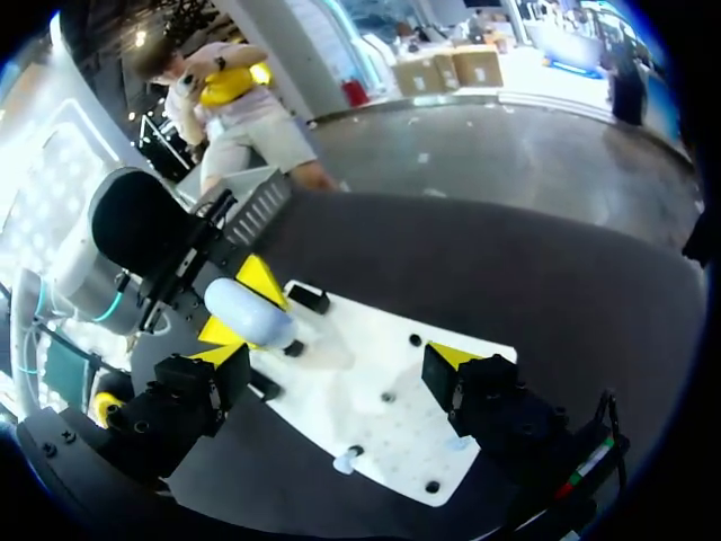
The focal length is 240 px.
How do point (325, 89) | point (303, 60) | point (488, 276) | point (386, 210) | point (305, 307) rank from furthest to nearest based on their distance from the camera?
point (325, 89), point (303, 60), point (386, 210), point (305, 307), point (488, 276)

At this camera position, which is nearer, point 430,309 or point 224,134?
point 430,309

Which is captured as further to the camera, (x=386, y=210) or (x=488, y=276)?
(x=386, y=210)

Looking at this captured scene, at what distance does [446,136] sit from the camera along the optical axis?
1.608 m

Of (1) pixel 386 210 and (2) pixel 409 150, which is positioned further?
(2) pixel 409 150

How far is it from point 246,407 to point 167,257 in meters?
0.218

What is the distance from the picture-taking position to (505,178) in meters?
1.121

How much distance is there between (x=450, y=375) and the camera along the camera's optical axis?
0.077 m

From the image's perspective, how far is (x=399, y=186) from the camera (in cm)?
147.9

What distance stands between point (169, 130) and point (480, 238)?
4.707 metres

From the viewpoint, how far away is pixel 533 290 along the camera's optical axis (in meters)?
0.185

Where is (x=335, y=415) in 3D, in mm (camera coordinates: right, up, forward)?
(-11, -151, 202)

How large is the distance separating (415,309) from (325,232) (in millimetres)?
196

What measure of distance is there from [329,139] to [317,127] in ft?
2.546

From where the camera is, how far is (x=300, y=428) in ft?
0.678

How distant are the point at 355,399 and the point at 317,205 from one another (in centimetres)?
33.2

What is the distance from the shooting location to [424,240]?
0.926ft

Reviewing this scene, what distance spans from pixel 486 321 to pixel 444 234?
12.0 centimetres

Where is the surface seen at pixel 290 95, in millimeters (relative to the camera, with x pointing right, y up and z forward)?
(-816, 2428, 2757)

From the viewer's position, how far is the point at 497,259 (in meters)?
0.223

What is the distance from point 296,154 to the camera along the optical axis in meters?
0.906

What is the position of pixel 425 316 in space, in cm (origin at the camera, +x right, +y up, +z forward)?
(7.9, -5.3, 22.8)

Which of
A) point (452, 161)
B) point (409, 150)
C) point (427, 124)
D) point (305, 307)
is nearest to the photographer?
point (305, 307)
